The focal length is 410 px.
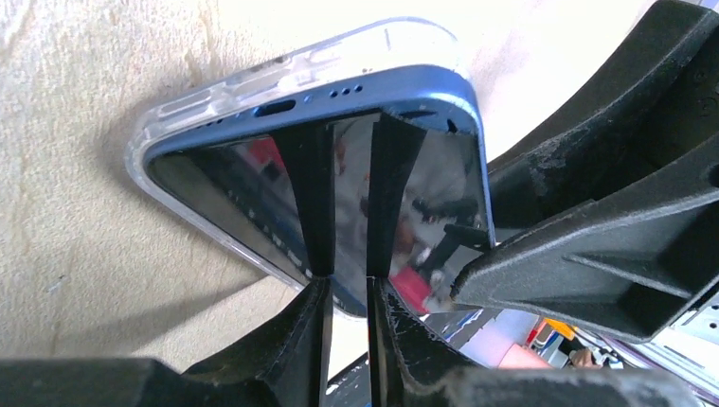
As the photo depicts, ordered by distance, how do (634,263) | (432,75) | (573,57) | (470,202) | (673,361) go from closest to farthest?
(432,75), (470,202), (634,263), (573,57), (673,361)

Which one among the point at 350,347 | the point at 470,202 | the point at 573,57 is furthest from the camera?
the point at 573,57

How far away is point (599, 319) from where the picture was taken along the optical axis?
0.14 metres

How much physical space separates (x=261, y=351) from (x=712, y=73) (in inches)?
6.28

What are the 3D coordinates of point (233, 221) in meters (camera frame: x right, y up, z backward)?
(-0.035, -0.005, -0.113)

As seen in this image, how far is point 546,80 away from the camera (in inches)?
10.37

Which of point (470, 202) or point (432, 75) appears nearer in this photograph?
point (432, 75)

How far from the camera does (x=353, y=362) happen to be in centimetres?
25.2

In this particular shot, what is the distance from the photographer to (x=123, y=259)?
0.344 feet

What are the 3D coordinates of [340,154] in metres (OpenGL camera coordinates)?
(-0.004, 0.011, -0.096)

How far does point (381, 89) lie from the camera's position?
0.08m

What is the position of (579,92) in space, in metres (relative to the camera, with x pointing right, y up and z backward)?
(0.082, 0.041, -0.149)

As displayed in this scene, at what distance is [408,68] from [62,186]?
76 mm

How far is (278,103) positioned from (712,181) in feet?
0.38

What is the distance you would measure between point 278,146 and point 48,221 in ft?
0.17

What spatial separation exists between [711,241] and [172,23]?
163 millimetres

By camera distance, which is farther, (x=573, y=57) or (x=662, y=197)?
(x=573, y=57)

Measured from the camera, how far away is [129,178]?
0.10 meters

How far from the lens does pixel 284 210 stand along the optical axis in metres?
0.11

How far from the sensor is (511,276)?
125 millimetres

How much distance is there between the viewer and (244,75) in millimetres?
96

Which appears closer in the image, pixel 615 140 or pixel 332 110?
pixel 332 110
